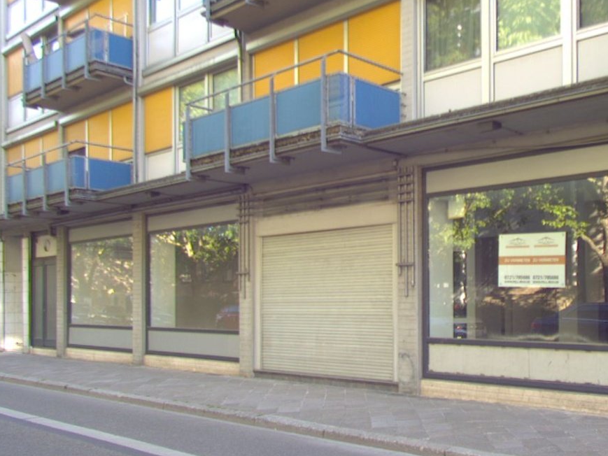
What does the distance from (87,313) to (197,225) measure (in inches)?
250

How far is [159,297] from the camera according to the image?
647 inches

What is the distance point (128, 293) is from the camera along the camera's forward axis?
66.8ft

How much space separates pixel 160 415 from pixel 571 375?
19.5ft

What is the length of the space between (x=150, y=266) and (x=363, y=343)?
689cm

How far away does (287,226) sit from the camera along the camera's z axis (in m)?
12.7

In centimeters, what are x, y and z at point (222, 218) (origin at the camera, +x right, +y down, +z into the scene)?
(-157, -16, 1419)

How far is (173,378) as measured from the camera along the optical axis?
45.3 feet

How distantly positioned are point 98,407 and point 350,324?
4.19 meters

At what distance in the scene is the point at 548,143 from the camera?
8.80 metres

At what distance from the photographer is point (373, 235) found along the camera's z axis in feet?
36.7

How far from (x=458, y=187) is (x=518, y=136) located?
3.84ft

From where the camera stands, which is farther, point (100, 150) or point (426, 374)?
point (100, 150)

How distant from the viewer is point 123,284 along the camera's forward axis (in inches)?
798

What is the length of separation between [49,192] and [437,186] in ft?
32.8

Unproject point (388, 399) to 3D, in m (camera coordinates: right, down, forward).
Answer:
(1.25, 2.44, 10.02)

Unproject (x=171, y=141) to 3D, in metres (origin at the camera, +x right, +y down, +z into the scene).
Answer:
(-2.82, -1.78, 15.78)

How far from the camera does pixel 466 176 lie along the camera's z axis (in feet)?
32.4

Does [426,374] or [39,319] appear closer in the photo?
[426,374]

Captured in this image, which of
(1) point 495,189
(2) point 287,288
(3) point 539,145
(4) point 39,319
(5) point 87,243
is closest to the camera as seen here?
(3) point 539,145

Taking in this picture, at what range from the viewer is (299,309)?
12.3m

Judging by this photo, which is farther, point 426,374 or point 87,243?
point 87,243

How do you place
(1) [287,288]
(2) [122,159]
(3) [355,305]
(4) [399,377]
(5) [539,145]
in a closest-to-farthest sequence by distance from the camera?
(5) [539,145]
(4) [399,377]
(3) [355,305]
(1) [287,288]
(2) [122,159]
